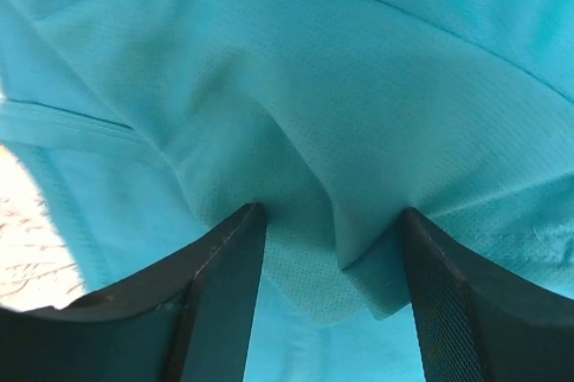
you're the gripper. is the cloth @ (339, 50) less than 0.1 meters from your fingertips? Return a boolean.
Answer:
True
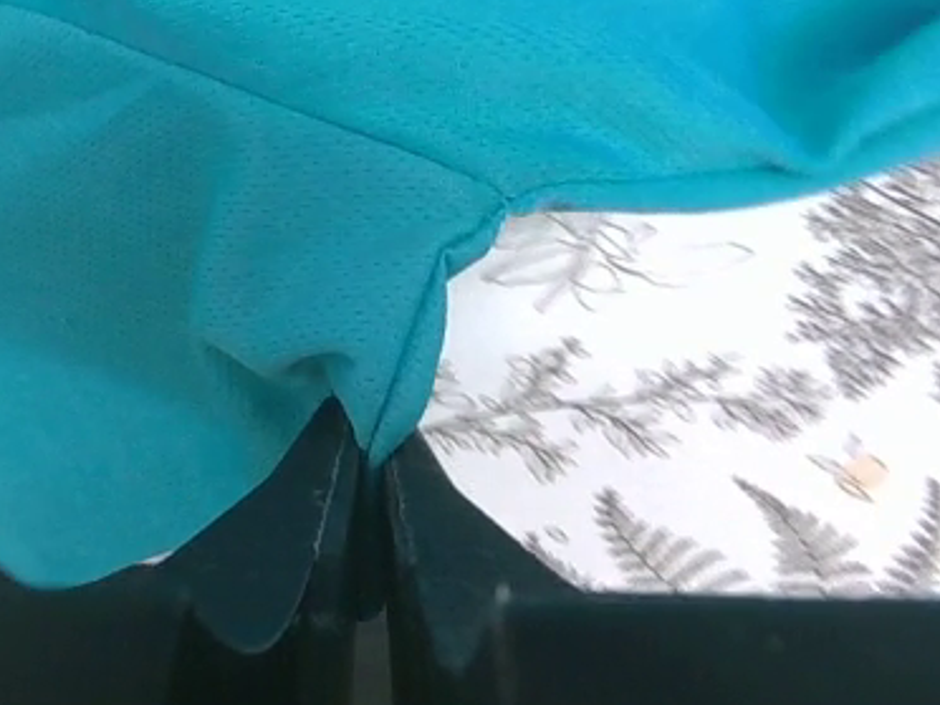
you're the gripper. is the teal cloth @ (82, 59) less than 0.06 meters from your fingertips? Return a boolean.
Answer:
False
